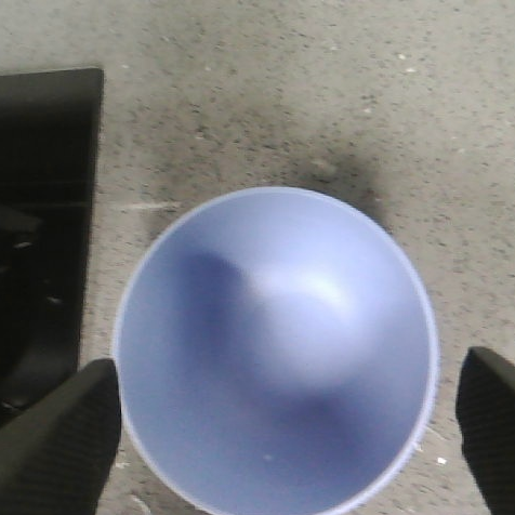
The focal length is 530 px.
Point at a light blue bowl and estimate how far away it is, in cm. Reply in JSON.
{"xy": [275, 354], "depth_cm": 30.2}
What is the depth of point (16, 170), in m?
0.363
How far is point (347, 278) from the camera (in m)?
0.289
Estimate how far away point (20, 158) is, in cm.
36.4
